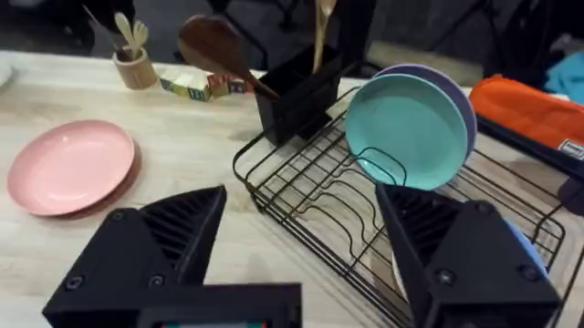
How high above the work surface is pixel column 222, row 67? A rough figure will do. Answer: Roughly 7 in
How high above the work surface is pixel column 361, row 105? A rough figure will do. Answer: Roughly 3 in
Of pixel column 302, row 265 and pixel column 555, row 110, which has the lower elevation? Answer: Pixel column 302, row 265
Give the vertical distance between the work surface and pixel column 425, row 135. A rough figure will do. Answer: Roughly 4 in
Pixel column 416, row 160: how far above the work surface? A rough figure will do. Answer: Roughly 2 in
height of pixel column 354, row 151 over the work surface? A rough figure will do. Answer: Roughly 1 in
